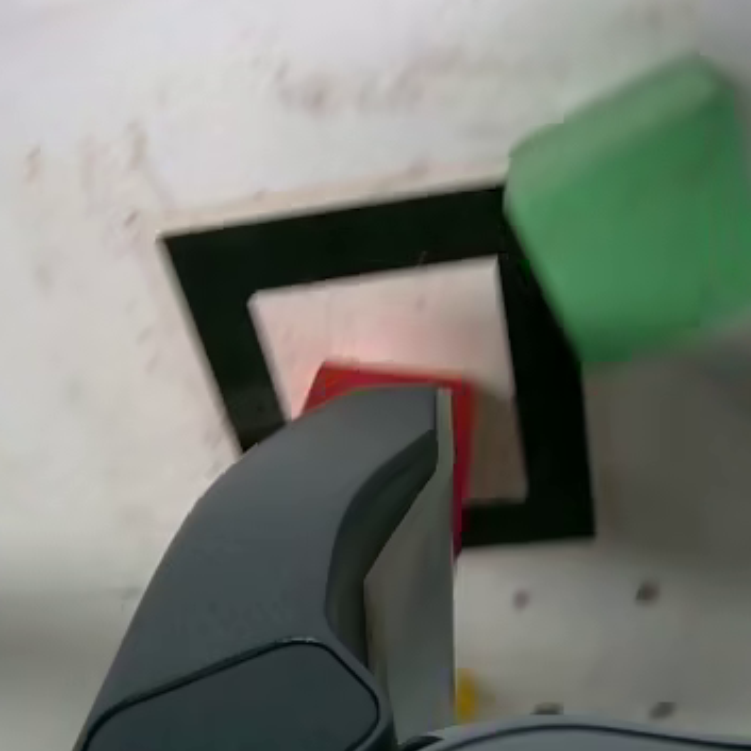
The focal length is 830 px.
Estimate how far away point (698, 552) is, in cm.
23.8
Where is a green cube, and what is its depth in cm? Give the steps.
Location: (628, 198)
Edge pixels: (533, 273), (747, 166)
Size in pixels = sqrt((747 - 533)**2 + (273 - 166)**2) = 239 px
Physical size ~ 4.0 cm
Distance from the camera = focal length * physical size / size in pixels = 830 * 4.0 / 239 = 13.9 cm
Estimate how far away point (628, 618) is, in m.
0.255
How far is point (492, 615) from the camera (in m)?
0.260
